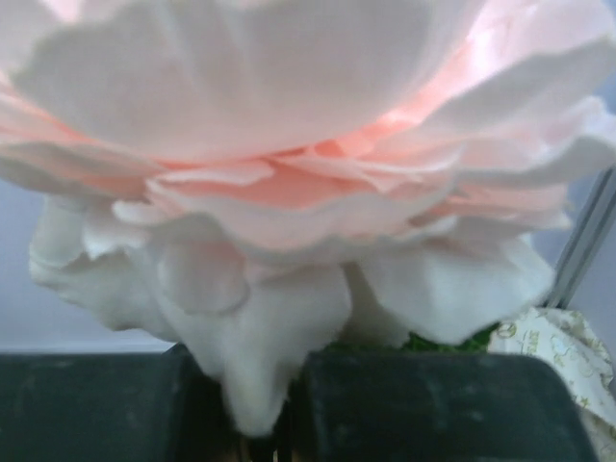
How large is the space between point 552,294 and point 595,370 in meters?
0.17

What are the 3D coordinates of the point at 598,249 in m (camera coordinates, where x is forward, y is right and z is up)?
(0.698, 0.459, -0.030)

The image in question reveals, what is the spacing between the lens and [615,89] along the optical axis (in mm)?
589

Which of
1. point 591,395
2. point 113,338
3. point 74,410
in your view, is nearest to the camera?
point 74,410

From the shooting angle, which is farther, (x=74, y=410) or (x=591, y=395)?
(x=591, y=395)

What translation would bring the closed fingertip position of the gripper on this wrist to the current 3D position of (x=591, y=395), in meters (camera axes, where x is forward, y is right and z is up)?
(0.455, 0.406, -0.207)

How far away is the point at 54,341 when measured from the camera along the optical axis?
2.561 ft

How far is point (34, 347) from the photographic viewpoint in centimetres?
79.0

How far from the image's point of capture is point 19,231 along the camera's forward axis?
0.64 metres

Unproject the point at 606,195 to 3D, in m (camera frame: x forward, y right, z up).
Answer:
(0.652, 0.440, 0.052)

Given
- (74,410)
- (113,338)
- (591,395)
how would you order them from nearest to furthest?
(74,410) → (591,395) → (113,338)

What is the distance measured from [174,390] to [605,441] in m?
0.79

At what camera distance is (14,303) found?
72.2 cm

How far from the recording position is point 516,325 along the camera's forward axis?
0.69 m

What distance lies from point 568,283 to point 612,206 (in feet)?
0.52

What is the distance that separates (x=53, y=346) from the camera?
0.79m

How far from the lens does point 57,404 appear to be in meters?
0.03

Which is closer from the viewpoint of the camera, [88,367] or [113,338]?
[88,367]

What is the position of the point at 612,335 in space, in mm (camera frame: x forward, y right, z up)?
(677, 467, -161)

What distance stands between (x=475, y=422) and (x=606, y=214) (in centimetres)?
77.0

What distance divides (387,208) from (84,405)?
60mm

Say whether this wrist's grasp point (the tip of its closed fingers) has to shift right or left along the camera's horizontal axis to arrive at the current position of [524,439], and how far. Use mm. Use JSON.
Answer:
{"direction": "right", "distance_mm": 32}

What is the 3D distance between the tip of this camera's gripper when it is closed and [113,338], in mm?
756

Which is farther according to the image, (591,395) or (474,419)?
(591,395)

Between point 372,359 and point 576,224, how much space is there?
2.577 feet

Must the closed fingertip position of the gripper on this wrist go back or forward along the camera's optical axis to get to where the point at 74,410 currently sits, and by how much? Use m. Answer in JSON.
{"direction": "back", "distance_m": 0.119}

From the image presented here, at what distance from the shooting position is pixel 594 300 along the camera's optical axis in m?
0.71
